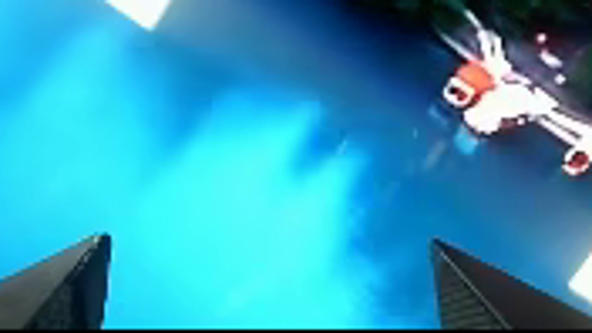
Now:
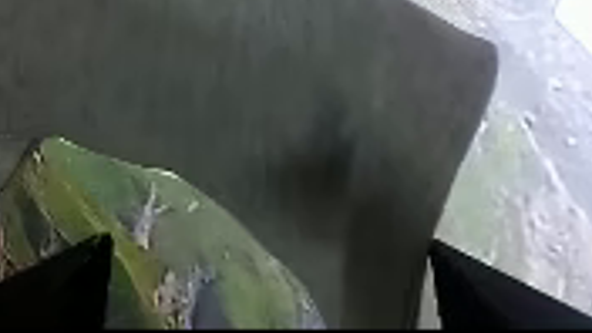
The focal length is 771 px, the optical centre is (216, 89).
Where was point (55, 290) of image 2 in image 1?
on the gripper
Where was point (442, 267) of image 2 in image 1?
on the gripper
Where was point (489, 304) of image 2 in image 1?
on the gripper
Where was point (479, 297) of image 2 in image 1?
on the gripper
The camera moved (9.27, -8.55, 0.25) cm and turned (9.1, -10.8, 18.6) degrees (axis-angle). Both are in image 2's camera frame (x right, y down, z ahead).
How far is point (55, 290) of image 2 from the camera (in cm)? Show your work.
Match in image 1: it moves with the camera, so can't triangulate
Estimated depth ≈ 15.7 cm
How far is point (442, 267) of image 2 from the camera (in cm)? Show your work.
Match in image 1: it moves with the camera, so can't triangulate
Estimated depth ≈ 18.1 cm
